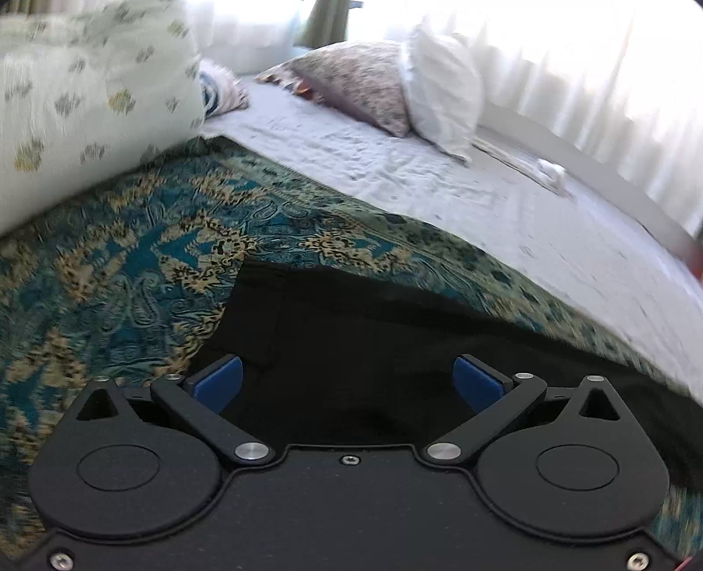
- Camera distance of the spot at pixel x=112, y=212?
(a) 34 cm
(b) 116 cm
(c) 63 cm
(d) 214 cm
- (a)
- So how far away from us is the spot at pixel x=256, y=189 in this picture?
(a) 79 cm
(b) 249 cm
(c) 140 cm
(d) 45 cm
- (d)
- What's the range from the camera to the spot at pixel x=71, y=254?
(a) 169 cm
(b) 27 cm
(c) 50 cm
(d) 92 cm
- (b)
